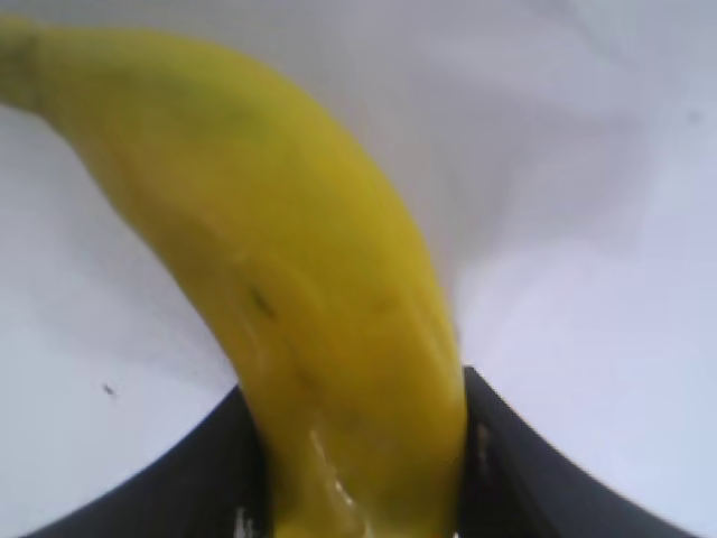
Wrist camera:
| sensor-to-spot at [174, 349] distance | 12.7 cm |
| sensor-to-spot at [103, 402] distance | 13.4 cm |
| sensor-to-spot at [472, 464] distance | 9.6 cm |
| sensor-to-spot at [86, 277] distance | 12.0 cm |
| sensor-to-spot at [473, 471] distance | 9.6 cm |
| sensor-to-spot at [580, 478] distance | 7.9 cm |
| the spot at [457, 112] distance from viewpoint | 11.5 cm |
